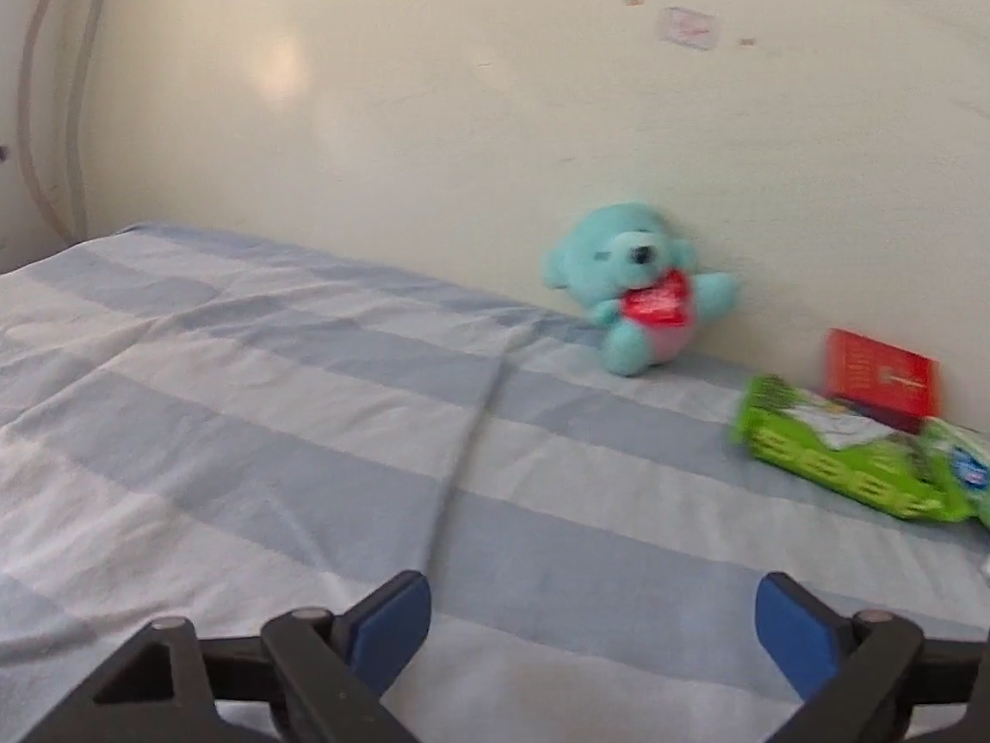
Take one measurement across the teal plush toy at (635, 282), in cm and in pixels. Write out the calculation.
Actual size ≈ 9.9 cm
Edge pixels: (582, 220), (687, 343)
Size in the image = √((687 − 582)² + (343 − 220)²) = 162 px
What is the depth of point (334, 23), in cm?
35.8
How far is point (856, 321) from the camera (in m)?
0.418
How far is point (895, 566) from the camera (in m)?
0.253
